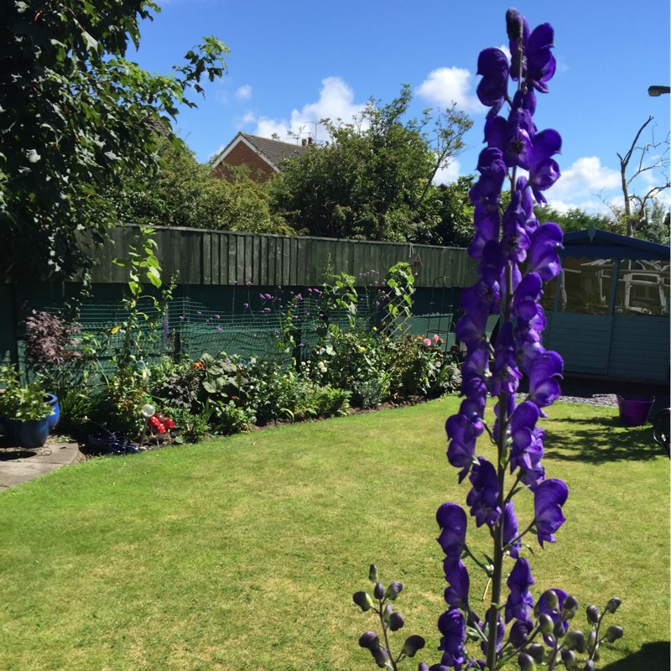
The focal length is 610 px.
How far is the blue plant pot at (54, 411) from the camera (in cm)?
613.7
